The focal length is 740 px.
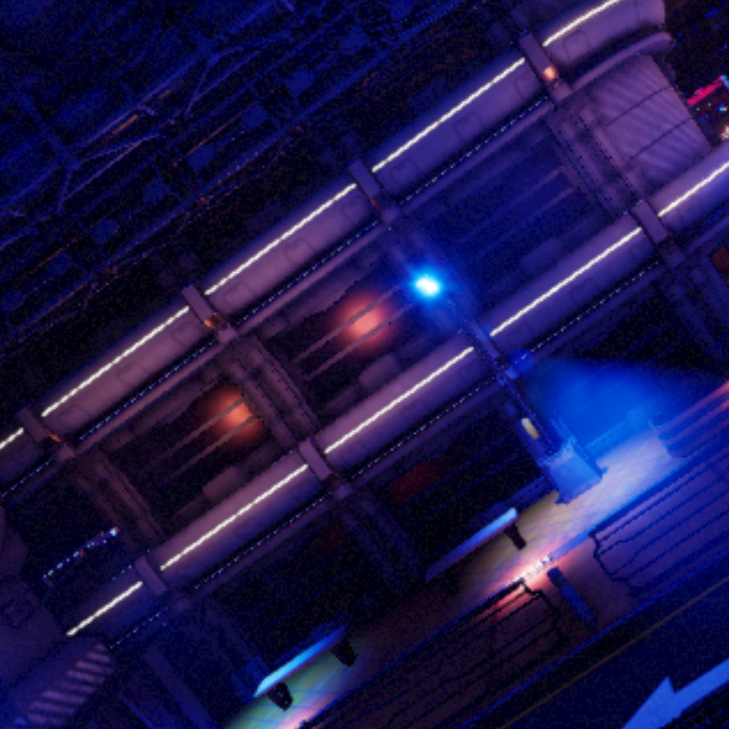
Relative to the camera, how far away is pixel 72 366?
20.5 m

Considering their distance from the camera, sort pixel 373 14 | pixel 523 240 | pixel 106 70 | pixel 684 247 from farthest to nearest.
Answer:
pixel 523 240 > pixel 684 247 > pixel 373 14 > pixel 106 70

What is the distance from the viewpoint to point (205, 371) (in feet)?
64.6

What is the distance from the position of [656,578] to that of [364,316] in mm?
10468

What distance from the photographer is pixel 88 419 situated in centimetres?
1972

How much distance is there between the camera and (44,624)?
18920 millimetres

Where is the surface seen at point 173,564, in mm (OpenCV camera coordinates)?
(-4455, 4881, 19455)

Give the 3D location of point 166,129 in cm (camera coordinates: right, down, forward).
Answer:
(-452, -565, 1865)

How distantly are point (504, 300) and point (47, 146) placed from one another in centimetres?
989

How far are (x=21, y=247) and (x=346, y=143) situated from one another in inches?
335

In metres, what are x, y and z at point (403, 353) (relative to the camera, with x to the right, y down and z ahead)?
(1.11, -0.32, 18.68)

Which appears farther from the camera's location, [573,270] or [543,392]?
[543,392]

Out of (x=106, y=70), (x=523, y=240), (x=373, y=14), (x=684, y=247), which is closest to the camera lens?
(x=106, y=70)

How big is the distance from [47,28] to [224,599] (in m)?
14.0

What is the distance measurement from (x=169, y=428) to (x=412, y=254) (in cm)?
787

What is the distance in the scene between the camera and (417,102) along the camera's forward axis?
697 inches

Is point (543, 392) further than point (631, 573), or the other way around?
point (543, 392)

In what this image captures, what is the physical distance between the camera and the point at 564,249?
17.5 meters

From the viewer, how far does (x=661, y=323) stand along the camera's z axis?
17492mm

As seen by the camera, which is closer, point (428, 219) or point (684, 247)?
point (684, 247)

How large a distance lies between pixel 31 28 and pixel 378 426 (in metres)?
10.2

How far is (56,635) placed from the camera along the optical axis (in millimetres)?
18963

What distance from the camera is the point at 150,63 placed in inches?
429
